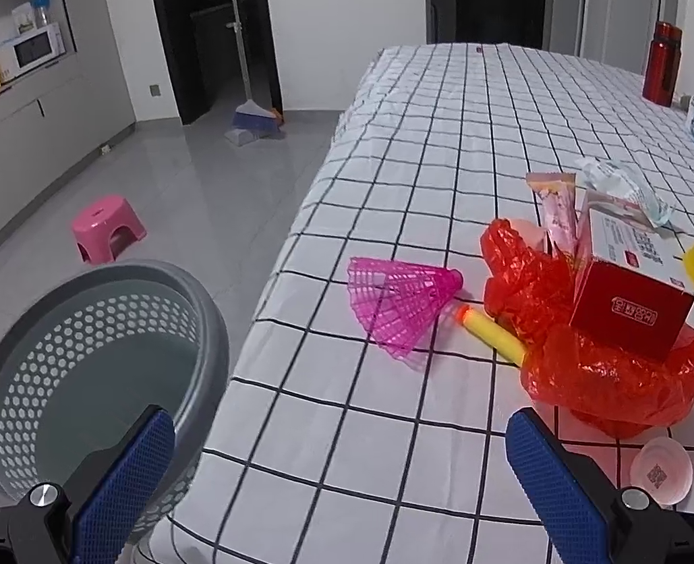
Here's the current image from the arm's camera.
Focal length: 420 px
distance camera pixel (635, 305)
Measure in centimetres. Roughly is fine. Roughly 14 centimetres from the viewpoint.
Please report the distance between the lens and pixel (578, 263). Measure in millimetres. About 202 millimetres from the camera.
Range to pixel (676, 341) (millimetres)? Approximately 148 millimetres.
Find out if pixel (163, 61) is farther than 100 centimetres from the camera Yes.
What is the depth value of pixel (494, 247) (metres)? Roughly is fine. 0.23 metres or so.
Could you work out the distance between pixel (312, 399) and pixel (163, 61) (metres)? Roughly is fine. Roughly 2.98 metres.
